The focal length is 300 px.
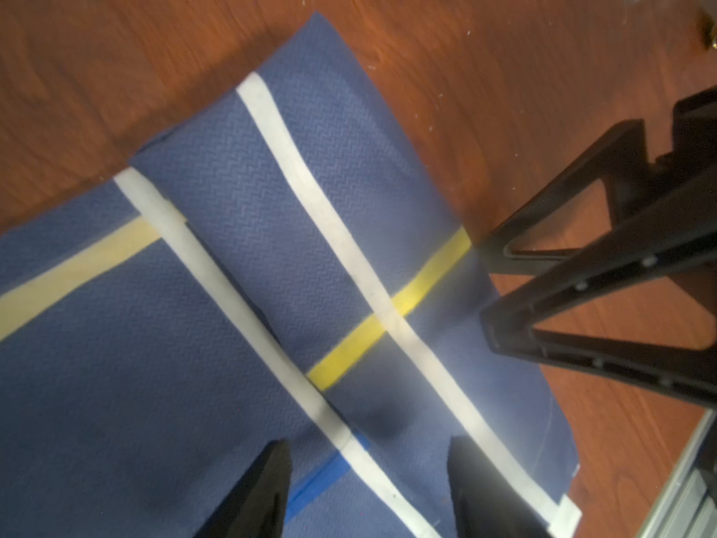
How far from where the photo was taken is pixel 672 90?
20.9 cm

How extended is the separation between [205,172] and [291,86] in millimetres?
41

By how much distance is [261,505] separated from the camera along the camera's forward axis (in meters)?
0.070

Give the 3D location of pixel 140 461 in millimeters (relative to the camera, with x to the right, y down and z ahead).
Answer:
(-75, 62, 107)

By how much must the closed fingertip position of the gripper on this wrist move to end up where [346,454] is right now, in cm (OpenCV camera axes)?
(-1.0, 2.1, 3.0)

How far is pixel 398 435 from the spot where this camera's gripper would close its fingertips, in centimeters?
3.6

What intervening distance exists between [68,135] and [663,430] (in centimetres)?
36.1

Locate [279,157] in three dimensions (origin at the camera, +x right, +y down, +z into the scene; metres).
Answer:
(-0.027, -0.037, 0.109)

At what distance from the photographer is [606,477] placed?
0.600ft

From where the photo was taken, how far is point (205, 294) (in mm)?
113

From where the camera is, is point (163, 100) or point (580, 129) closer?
point (163, 100)

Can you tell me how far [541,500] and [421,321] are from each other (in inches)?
4.42

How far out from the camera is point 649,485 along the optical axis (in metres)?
0.197

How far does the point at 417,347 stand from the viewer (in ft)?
0.414

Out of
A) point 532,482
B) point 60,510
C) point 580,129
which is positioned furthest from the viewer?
point 580,129

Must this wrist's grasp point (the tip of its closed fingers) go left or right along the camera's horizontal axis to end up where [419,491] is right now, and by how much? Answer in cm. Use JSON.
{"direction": "right", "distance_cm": 2.2}

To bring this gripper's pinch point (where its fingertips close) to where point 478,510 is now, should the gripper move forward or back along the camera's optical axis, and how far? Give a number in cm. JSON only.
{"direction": "back", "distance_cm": 2.5}

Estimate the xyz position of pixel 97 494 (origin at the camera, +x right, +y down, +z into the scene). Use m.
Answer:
(-0.086, 0.070, 0.103)

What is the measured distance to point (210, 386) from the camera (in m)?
0.113

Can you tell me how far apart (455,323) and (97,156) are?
146 millimetres

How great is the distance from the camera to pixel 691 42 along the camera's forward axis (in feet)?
0.710

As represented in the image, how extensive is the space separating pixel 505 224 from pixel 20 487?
193 millimetres

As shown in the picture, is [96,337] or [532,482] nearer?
[96,337]

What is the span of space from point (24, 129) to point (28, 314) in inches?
2.15

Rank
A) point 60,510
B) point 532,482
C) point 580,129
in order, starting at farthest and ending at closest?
point 580,129, point 532,482, point 60,510

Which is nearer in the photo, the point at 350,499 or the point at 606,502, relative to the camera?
the point at 350,499

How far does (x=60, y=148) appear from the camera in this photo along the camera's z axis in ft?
0.340
